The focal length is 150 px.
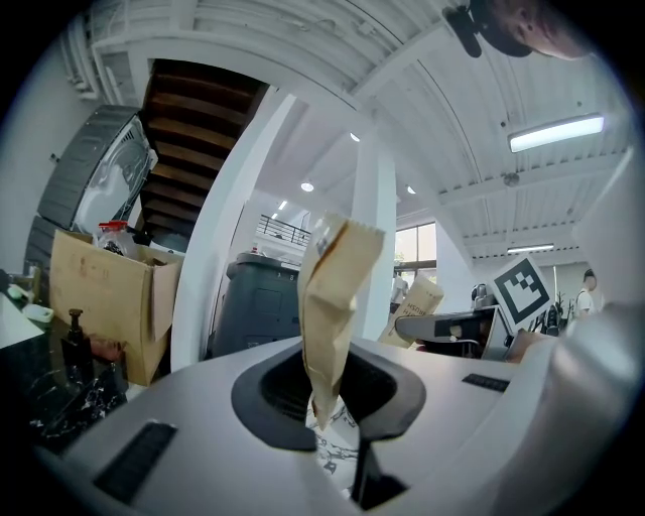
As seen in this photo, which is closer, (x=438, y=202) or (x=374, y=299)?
(x=374, y=299)

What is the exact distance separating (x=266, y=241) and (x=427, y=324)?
19.519 feet

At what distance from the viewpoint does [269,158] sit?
4.573 meters

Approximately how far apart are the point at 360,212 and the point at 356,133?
86.5 centimetres

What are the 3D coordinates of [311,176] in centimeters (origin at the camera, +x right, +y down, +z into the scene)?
(-33.9, -304.7, 518.6)

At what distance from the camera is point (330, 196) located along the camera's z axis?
618.3 centimetres

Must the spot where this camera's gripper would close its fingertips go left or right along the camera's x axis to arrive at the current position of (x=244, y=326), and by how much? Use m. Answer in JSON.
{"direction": "left", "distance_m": 0.402}

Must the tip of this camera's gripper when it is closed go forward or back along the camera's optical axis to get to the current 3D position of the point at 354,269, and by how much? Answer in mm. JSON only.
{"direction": "back", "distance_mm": 53}

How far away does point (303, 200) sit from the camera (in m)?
6.104

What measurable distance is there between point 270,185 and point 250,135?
5552mm

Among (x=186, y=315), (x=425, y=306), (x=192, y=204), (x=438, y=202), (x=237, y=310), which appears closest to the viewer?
(x=425, y=306)

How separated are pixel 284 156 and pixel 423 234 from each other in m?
5.722

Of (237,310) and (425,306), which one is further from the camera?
(237,310)

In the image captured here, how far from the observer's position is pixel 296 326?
85.9cm

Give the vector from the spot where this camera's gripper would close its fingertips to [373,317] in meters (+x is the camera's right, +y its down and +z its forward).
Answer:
(0.269, 0.257, 0.644)

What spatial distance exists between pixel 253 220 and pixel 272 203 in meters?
4.539

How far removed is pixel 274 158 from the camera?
180.08 inches

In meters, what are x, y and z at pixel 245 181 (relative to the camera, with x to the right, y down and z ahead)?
(-0.575, -0.591, 1.014)

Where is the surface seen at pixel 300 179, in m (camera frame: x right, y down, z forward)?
(-0.797, -3.134, 5.548)

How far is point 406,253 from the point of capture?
5.525 metres

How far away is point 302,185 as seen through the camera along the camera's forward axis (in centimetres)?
553.6

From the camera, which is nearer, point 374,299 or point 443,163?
point 374,299

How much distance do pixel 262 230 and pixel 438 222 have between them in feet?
18.196

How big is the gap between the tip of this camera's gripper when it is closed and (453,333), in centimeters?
14.9

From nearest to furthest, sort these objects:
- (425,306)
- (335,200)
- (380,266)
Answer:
1. (425,306)
2. (380,266)
3. (335,200)

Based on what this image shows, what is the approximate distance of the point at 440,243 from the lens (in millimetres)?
4445

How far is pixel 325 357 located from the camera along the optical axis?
6.5 cm
